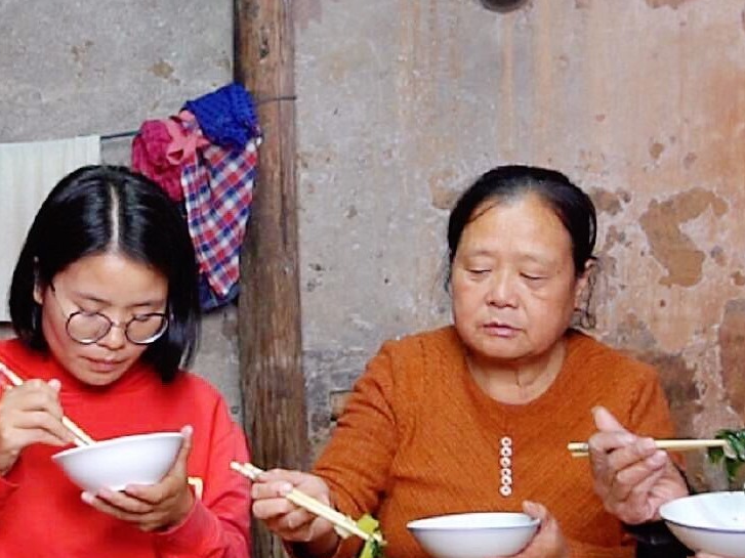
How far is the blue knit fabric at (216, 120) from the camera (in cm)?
407.4
